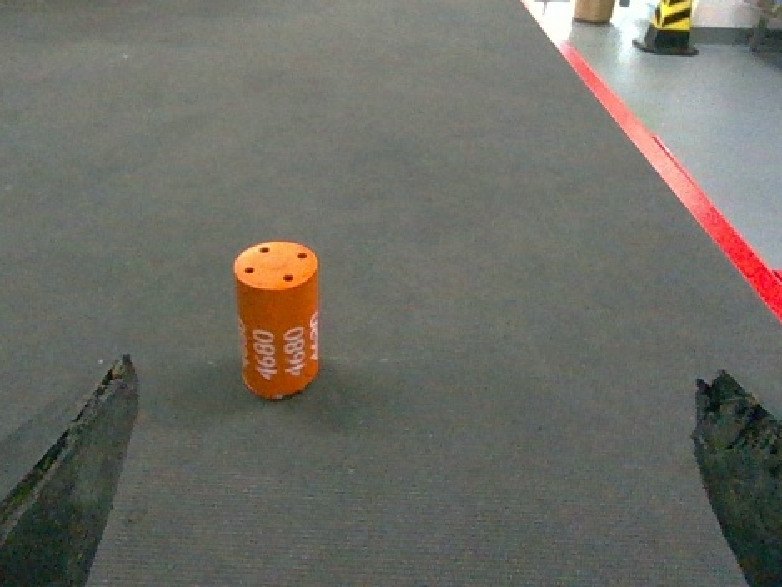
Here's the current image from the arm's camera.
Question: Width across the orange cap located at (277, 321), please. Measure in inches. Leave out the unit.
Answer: 1.7

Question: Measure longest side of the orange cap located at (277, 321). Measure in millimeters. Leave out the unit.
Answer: 90

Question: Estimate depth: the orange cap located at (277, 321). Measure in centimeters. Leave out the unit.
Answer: 35.2

